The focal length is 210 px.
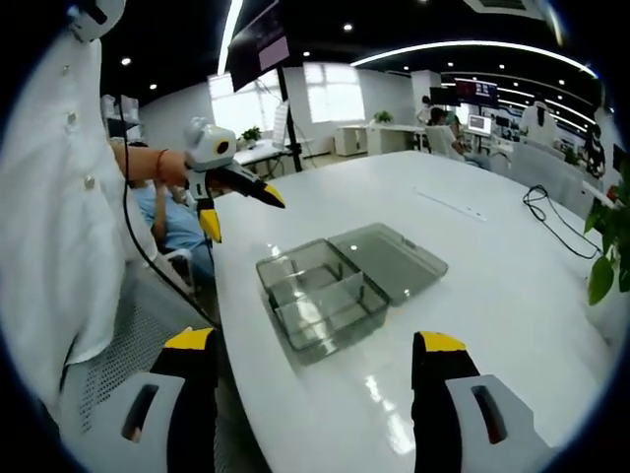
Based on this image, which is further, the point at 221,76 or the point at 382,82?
the point at 382,82

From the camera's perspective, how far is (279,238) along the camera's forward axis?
43.8cm

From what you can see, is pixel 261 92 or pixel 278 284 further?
pixel 261 92

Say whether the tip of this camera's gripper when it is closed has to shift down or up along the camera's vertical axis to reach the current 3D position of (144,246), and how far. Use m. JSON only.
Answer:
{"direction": "up", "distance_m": 0.055}

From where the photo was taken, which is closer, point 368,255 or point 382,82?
point 368,255

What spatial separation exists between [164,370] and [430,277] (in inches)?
11.69

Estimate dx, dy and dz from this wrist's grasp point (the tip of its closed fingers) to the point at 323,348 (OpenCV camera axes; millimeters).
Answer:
(4, 47, 66)

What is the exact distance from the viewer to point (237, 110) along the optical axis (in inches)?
155.67

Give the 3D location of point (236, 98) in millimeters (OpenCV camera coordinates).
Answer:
(-1862, -3375, 3805)

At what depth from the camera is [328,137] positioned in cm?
496.6

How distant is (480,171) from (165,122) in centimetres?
568.4

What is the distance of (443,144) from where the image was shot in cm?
152.0

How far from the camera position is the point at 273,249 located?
407 millimetres

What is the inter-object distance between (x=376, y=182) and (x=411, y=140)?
4109mm

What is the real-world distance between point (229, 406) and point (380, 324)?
201 millimetres

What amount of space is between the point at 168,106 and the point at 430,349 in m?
5.776

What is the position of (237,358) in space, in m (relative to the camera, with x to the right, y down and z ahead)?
(-0.096, 0.144, 0.214)

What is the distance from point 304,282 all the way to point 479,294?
0.274 metres

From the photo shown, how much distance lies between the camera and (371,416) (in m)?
0.141

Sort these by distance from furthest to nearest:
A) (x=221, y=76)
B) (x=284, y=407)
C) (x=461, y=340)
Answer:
1. (x=221, y=76)
2. (x=461, y=340)
3. (x=284, y=407)

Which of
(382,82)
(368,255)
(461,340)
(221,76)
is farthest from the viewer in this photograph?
(382,82)

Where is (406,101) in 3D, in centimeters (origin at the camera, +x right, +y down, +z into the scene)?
(288.9, -445.1, 511.0)

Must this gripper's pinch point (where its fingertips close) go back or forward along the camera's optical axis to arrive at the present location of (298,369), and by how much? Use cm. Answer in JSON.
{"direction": "forward", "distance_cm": 7.4}

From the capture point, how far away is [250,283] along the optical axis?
332 mm

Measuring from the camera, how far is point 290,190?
2.295 ft

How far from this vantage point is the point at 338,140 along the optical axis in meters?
4.686

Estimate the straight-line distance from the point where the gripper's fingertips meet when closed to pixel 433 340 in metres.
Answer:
0.078
